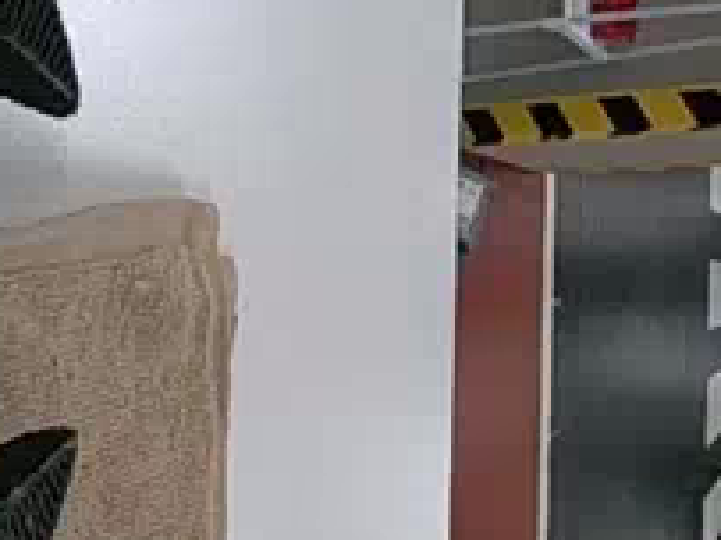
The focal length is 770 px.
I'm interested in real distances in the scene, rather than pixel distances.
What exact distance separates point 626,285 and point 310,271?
3.926 meters

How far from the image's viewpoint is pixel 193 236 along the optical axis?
0.234m

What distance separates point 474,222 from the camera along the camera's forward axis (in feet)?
6.629

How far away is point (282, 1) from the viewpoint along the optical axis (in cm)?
27.6

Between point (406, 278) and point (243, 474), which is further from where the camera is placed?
point (406, 278)

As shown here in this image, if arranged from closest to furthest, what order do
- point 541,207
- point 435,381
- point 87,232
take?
point 87,232, point 435,381, point 541,207

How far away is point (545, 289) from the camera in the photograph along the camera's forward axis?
116.68 inches

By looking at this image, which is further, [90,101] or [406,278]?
[406,278]

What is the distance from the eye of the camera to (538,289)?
292.9 centimetres

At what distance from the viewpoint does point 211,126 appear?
0.815ft

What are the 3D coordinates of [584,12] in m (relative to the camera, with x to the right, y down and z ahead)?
(0.477, -0.549, 1.631)

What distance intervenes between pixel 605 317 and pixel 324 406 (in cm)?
355.2

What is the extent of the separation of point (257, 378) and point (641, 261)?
13.855 ft

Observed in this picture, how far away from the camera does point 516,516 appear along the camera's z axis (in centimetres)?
282.0

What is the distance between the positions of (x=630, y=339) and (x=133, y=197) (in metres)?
4.096

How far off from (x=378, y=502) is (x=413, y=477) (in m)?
0.032

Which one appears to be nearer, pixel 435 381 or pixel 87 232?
pixel 87 232

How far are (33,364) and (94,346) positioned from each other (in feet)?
0.060

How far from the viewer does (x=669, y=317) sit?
4.827 meters

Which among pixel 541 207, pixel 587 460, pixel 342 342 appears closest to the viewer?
pixel 342 342

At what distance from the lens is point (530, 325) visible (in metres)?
2.877

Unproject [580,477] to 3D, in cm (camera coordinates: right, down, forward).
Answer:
(96.7, 91.4, 336.7)

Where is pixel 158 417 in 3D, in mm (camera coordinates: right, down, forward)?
(-61, 44, 230)
